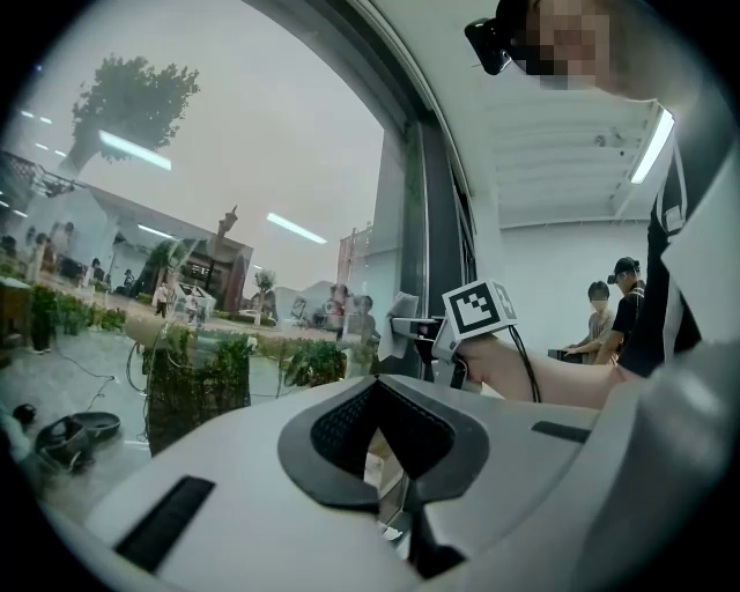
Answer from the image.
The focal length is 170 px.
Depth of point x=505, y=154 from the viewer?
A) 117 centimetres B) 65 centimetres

A

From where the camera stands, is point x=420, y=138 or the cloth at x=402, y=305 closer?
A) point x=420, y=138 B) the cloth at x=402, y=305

B

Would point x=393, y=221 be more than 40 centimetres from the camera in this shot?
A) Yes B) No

A

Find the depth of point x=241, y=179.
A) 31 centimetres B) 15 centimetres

A

